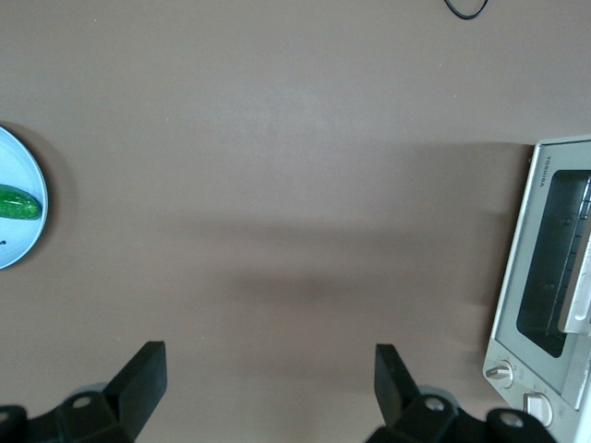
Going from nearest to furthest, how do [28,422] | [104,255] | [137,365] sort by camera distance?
[28,422]
[137,365]
[104,255]

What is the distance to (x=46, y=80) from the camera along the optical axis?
502mm

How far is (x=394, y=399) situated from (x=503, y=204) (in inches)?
20.53

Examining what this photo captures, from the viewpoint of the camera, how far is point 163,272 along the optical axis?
1.796 ft

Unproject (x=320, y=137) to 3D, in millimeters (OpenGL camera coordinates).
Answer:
(31, 123, -521)

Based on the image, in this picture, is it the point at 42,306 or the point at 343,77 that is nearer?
the point at 343,77

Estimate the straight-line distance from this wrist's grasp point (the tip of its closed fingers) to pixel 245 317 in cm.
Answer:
42.4

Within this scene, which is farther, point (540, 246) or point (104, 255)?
point (104, 255)

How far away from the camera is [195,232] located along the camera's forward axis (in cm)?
53.9

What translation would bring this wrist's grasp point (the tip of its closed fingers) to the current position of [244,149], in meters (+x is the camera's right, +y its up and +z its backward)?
(-0.071, 0.160, -0.366)

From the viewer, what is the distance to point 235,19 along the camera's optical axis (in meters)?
0.495

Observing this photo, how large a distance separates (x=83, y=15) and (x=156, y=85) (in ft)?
0.441

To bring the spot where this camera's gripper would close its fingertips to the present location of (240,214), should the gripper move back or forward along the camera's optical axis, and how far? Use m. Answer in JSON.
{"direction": "forward", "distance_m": 0.381}

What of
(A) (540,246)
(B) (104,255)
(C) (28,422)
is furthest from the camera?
(B) (104,255)

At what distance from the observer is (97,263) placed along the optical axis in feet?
1.782

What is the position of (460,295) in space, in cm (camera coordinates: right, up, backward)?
(25.4, -11.7, -56.0)

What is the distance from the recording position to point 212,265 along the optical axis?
0.547 meters

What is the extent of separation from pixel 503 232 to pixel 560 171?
12.5 cm

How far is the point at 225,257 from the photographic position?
0.545 metres

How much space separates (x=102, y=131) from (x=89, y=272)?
21.6 cm

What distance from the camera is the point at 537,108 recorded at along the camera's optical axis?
0.518 m

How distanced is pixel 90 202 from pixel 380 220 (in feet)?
1.432

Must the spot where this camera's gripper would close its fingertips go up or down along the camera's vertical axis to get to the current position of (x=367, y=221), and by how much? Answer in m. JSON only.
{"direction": "up", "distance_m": 0.055}

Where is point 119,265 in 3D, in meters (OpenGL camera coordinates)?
(-0.277, -0.067, -0.544)

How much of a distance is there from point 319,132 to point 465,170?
0.226m

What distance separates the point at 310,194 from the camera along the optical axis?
1.748ft

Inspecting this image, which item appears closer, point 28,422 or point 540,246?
point 28,422
